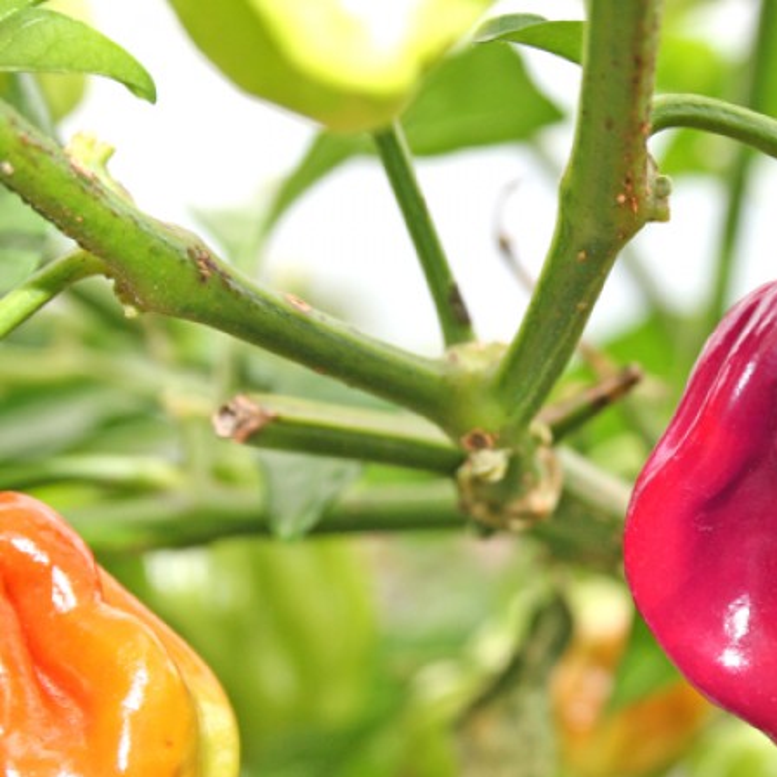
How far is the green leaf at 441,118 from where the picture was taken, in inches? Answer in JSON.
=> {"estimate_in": 13.2}
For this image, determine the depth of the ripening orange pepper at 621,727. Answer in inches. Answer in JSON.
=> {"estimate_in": 16.2}
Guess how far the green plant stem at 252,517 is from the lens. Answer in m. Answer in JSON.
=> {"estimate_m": 0.317}
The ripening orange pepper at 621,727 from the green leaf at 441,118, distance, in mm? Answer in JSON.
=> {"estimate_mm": 118}
